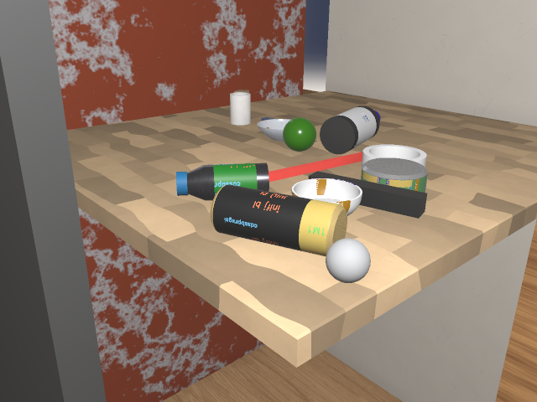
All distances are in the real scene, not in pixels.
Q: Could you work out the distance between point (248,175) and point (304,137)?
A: 23 centimetres
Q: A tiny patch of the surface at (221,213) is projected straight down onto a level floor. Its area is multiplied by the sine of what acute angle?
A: 15°
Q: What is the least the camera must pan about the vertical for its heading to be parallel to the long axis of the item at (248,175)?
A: 82°
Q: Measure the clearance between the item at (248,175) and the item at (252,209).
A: 5 centimetres
